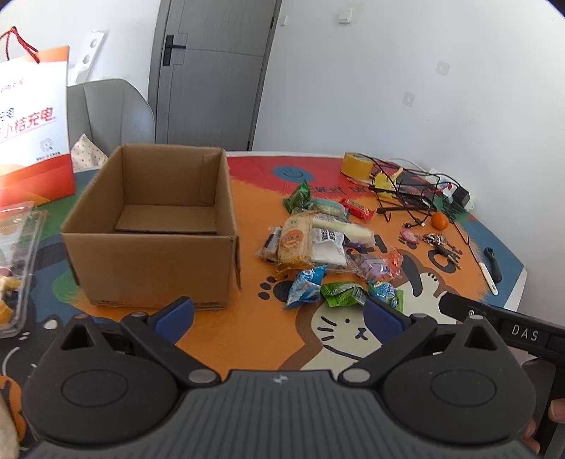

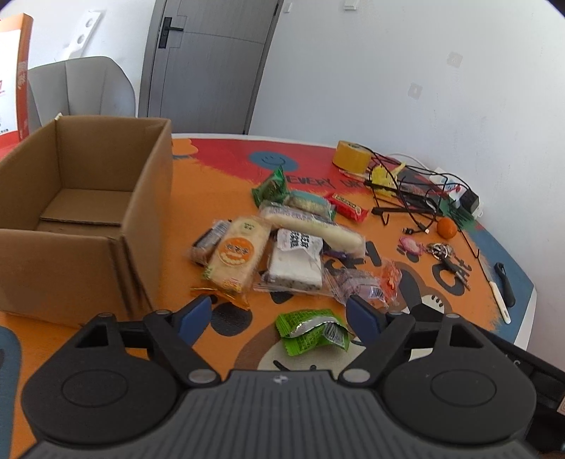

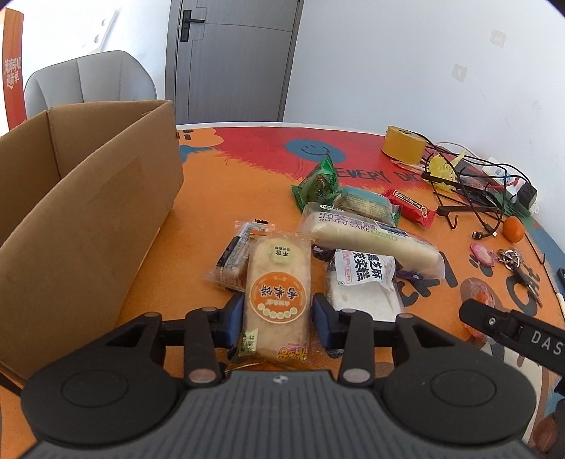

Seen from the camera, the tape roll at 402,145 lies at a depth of 16.1 inches.
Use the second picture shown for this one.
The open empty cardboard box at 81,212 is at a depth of 9.2 inches.
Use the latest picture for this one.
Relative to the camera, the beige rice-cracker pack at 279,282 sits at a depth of 5.3 inches.
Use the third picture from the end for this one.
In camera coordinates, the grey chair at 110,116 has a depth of 28.7 inches.
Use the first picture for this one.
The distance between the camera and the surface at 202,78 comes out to 63.0 inches.
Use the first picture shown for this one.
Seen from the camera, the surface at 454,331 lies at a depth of 3.0 inches.
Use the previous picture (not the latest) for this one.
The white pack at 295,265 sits 9.6 inches from the camera.
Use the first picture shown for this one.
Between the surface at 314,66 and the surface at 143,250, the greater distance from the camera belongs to the surface at 314,66.
